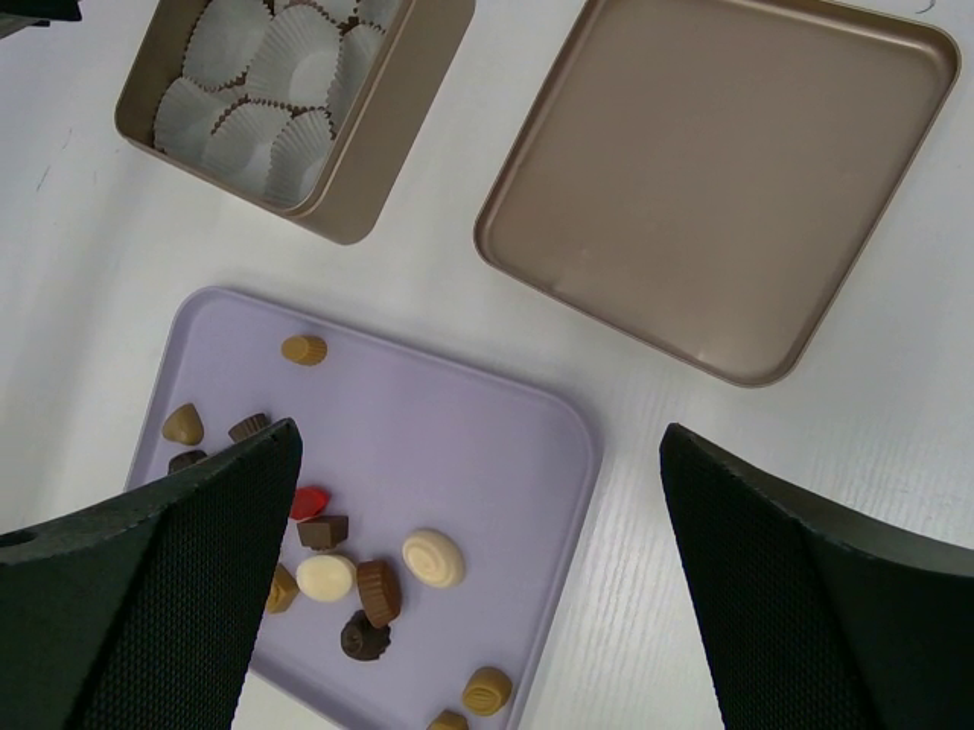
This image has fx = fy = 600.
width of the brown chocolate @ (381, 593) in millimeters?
approx. 22 millimetres
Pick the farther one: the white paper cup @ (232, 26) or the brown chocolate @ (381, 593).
the white paper cup
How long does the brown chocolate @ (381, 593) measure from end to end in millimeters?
approx. 34 millimetres
